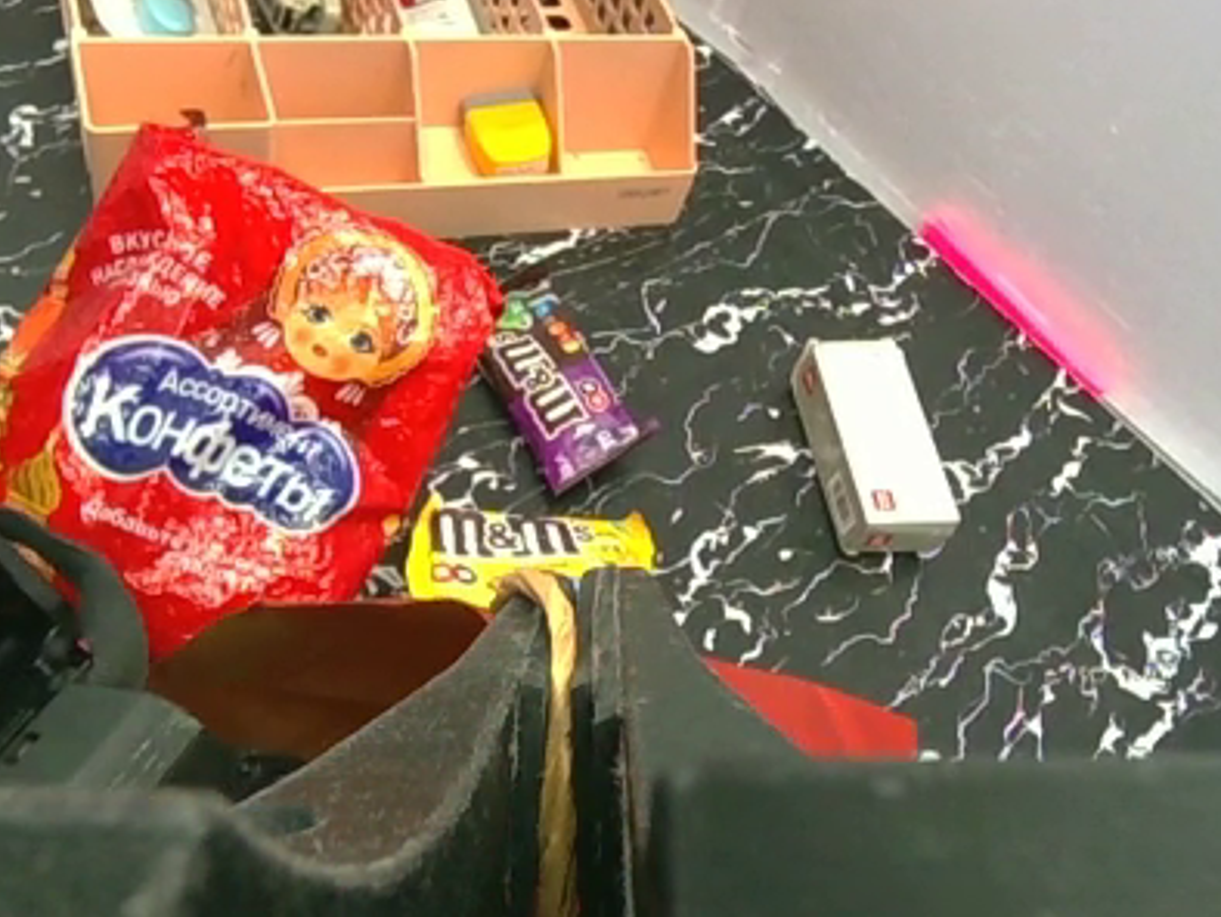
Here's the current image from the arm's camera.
Query: How wide must the gripper open to fit around the small white box?
Result: The span of the small white box from edge to edge is 6.2 cm.
Query: How long is the small white box at its longest point?
Result: The length of the small white box is about 11.9 cm.
